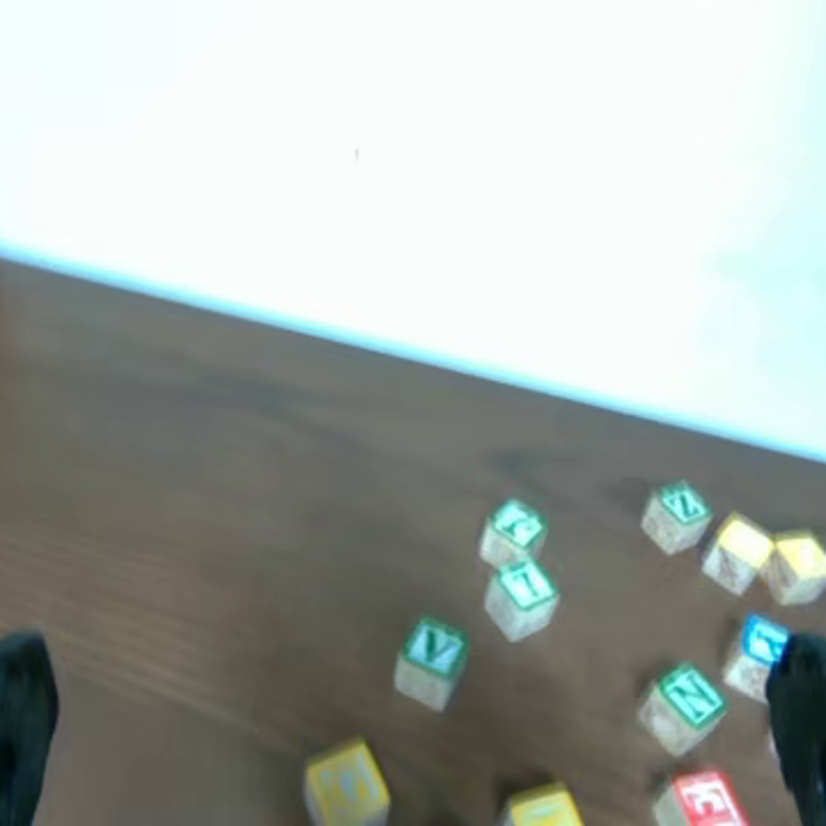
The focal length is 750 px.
If the image were rotated 180 degrees, which side of the block @ [343, 765] would the yellow-faced cube @ [801, 565] be on, right or left?
left
For someone opposite the camera, to bring the block @ [343, 765] closer to the yellow-faced cube @ [801, 565], should I say move it to your right or left?
left
Reading the image from its top edge downward, does the yellow-faced cube @ [801, 565] come after the block @ [343, 765]?
no
In a coordinate system for this image where y increases upward, would the yellow-faced cube @ [801, 565] get a lower y value than the block @ [343, 765]?
no
